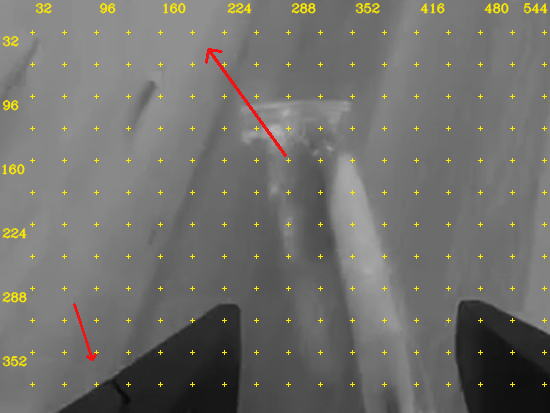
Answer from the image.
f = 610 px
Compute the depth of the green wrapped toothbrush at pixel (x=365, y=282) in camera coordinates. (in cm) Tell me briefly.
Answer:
Roughly 12.5 cm from the viewpoint.
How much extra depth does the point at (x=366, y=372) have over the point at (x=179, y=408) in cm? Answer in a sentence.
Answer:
It's 5.0 cm farther away.
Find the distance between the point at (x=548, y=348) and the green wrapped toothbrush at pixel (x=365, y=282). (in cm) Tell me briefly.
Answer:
Looks like 4.7 cm.
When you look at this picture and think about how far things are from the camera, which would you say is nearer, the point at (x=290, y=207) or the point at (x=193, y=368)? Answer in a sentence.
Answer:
The point at (x=193, y=368) sits closer.
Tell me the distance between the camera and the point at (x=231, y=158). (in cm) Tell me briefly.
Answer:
Looks like 13.3 cm.
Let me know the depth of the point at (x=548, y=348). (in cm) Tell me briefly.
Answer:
Estimated at 8.2 cm.
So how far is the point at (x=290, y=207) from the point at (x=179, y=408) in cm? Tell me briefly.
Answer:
About 6.8 cm.
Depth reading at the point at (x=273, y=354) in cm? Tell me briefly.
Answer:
About 11.9 cm.
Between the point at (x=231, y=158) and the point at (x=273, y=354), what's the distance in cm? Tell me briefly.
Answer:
4.2 cm
